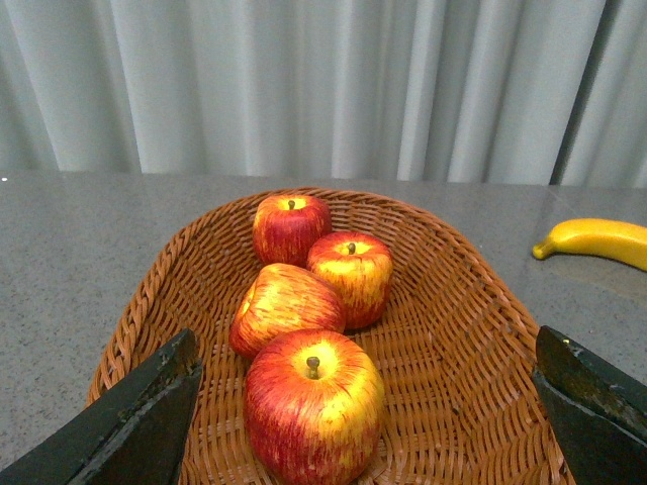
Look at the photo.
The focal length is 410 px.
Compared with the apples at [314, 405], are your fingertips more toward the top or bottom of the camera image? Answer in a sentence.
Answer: The fingertips are nearer the top of the camera image than the apples at [314, 405].
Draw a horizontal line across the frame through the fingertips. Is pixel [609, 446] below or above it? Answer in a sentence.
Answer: Pixel [609, 446] appears below the fingertips in the frame.
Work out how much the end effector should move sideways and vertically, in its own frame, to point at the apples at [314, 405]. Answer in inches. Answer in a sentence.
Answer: To center the apples at [314, 405] on the tool axis, the gripper moves 0.5 in to the left and 3.1 in down.
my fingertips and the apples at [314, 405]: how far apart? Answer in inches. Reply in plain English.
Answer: Straight-line range from the fingertips to the apples at [314, 405]: 3.5 in.
